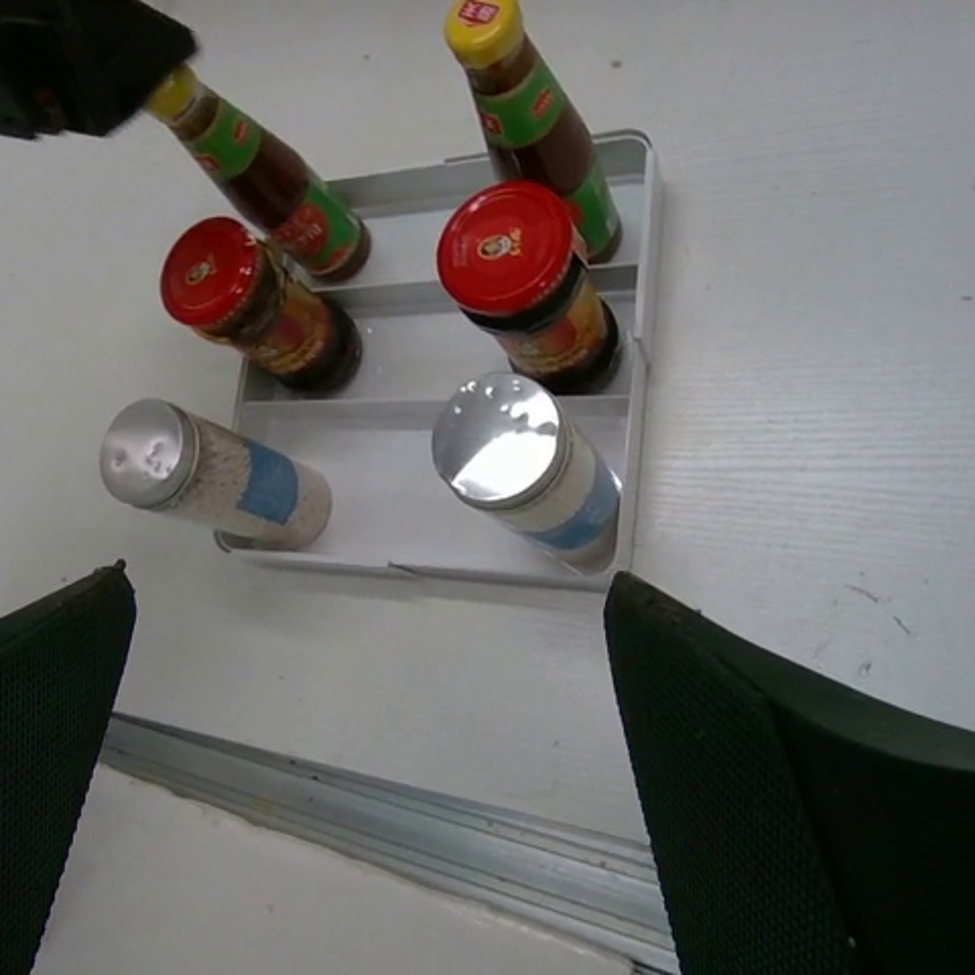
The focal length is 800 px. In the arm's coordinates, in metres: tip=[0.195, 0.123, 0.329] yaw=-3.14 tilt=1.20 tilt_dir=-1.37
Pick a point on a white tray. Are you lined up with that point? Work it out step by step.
White tray: at (397, 523)
Going straight down, the gripper lands at: (657, 673)
Gap right in the picture ≈ -0.155 m
Gap up in the picture ≈ 0.097 m
Picture right, in the arm's axes = (cos(yaw), sin(yaw)) = (cos(-3.14), sin(-3.14)) = (-1.000, -0.002)
Picture up, in the arm's axes = (-sin(yaw), cos(yaw)) = (0.002, -1.000)
Move = gap right * picture right + gap up * picture up = -0.155 * (-1.000, -0.002) + 0.097 * (0.002, -1.000) = (0.155, -0.097) m
New position = tip + move = (0.195, 0.123) + (0.155, -0.097) = (0.350, 0.026) m
Length of the move = sqrt(0.155^2 + (-0.097)^2) = 0.183 m
Lined up (within 0.02 m)? 0.183 >= 0.02, so no
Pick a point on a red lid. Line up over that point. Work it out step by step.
Red lid: at (506, 252)
Going straight down, the gripper lands at: (657, 673)
Gap right in the picture ≈ -0.030 m
Gap up in the picture ≈ 0.181 m
Picture right, in the arm's axes = (cos(yaw), sin(yaw)) = (cos(-3.14), sin(-3.14)) = (-1.000, -0.002)
Picture up, in the arm's axes = (-sin(yaw), cos(yaw)) = (0.002, -1.000)
Move = gap right * picture right + gap up * picture up = -0.030 * (-1.000, -0.002) + 0.181 * (0.002, -1.000) = (0.030, -0.181) m
New position = tip + move = (0.195, 0.123) + (0.030, -0.181) = (0.225, -0.058) m
Length of the move = sqrt(0.030^2 + (-0.181)^2) = 0.183 m
Lined up to begin with (within 0.02 m)? 0.183 >= 0.02, so no
